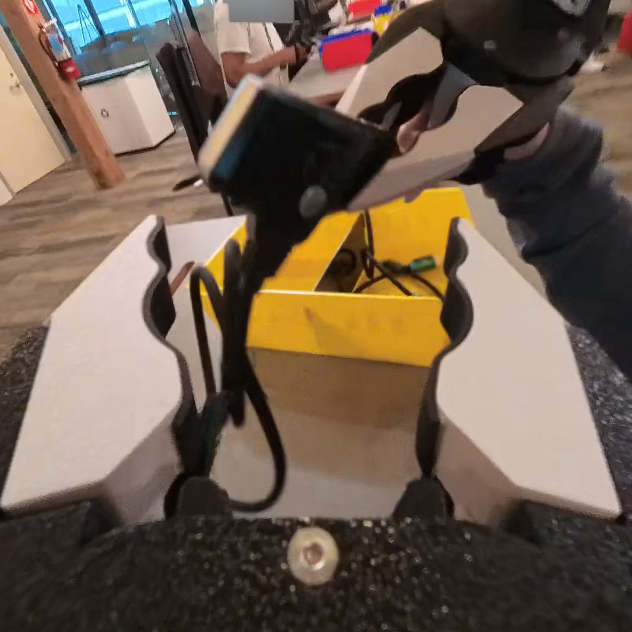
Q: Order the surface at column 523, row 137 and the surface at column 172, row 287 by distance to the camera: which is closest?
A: the surface at column 523, row 137
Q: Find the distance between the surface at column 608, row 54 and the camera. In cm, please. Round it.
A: 329 centimeters
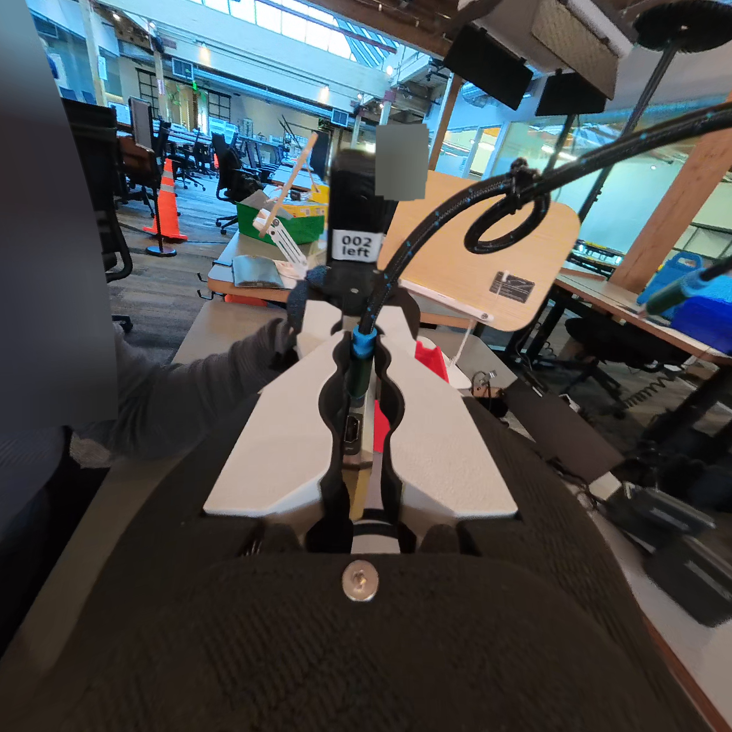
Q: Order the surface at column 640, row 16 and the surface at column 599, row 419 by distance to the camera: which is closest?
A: the surface at column 640, row 16
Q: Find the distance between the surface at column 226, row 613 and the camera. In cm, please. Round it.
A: 5 centimeters
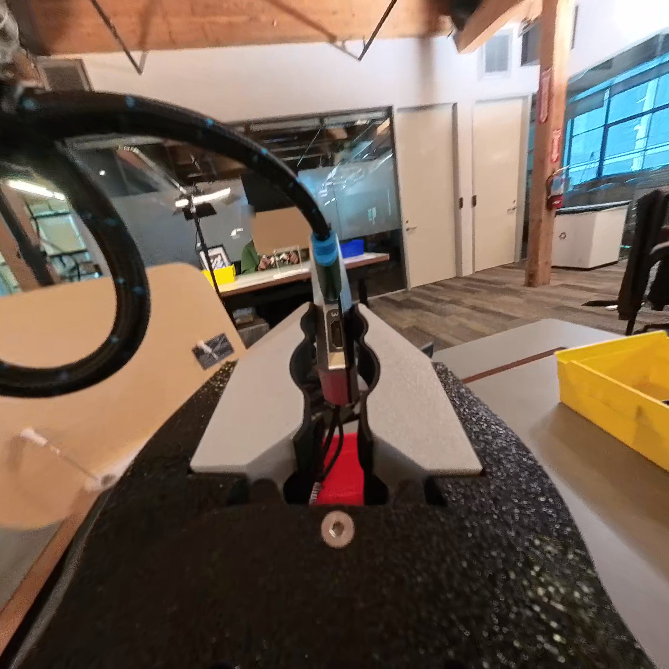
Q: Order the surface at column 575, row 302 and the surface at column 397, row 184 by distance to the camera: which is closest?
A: the surface at column 575, row 302
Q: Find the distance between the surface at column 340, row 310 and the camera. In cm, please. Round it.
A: 13 centimeters
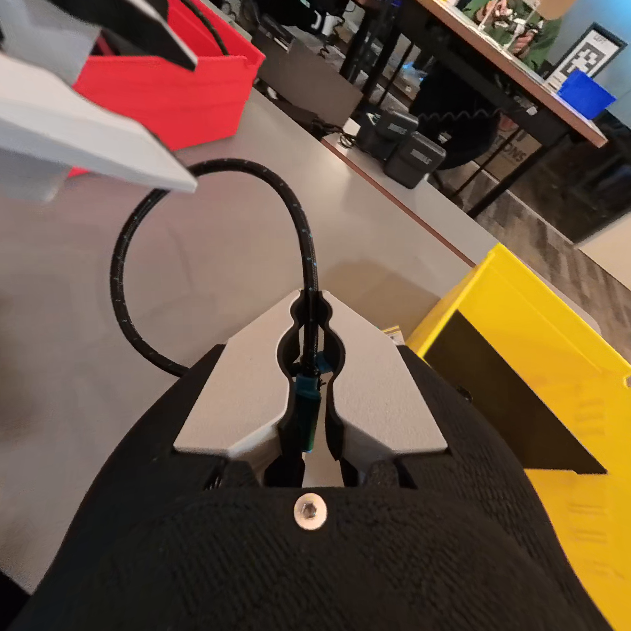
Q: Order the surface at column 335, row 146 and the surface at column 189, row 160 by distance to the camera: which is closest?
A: the surface at column 189, row 160
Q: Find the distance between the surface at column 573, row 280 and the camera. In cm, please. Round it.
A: 275 centimeters
